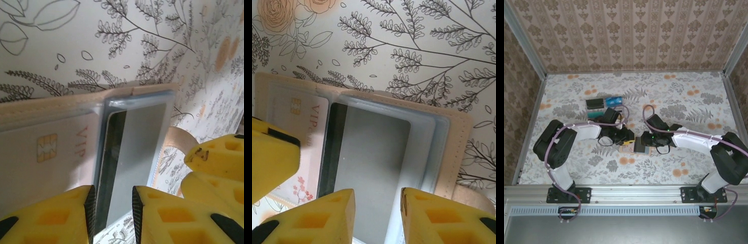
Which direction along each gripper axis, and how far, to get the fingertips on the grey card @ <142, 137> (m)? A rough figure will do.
0.02 m right, 0.00 m up and 0.05 m forward.
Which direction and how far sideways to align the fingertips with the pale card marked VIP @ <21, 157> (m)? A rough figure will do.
0.03 m left.
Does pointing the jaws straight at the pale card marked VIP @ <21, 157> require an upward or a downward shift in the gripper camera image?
Up.
